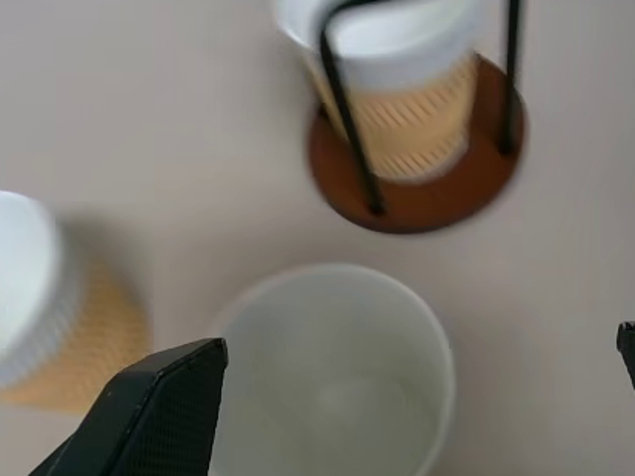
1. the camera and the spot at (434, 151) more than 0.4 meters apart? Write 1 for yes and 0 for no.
0
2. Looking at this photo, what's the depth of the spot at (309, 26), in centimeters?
Around 21.2 centimeters.
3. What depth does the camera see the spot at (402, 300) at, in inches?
6.7 inches or so.
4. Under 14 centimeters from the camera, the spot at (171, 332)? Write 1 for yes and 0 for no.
0
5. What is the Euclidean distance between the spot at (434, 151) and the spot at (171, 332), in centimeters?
Estimated: 13.7 centimeters.
